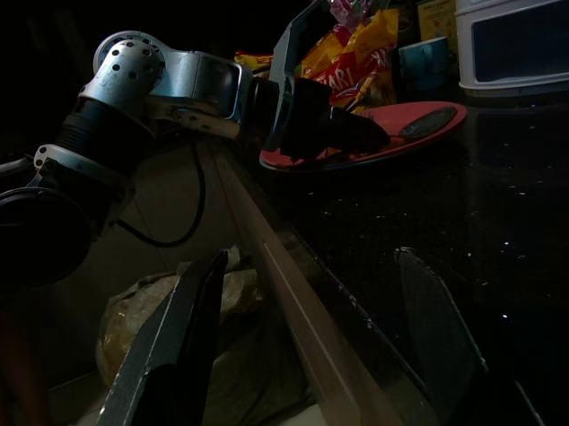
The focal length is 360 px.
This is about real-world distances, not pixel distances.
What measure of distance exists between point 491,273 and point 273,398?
966 mm

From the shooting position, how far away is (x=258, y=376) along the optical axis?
3.170 feet

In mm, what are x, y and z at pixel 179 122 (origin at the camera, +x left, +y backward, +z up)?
(86, -290, 74)

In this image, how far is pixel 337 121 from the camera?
304 mm

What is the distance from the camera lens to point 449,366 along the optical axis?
0.075m

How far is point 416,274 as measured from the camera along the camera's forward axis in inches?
3.77

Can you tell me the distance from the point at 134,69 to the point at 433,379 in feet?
0.863

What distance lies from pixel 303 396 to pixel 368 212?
3.054ft

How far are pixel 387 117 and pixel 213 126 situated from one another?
0.839 ft

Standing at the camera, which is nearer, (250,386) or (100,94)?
(100,94)

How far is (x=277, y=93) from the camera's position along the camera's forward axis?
29.3cm

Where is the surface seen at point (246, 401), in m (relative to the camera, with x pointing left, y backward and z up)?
(0.101, -0.952, -0.493)

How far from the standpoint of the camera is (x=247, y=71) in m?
0.283

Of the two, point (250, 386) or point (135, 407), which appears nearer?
point (135, 407)

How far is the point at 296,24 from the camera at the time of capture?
302 millimetres

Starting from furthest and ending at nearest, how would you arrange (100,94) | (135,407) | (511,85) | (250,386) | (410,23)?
(250,386) → (410,23) → (511,85) → (100,94) → (135,407)

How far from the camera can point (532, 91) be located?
449 mm

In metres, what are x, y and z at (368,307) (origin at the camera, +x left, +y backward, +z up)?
(-0.036, -0.157, -0.040)

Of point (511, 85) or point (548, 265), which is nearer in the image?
point (548, 265)

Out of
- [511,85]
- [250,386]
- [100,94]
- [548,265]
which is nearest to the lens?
[548,265]

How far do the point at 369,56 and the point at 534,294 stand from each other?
19.38 inches

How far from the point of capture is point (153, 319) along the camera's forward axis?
0.245ft
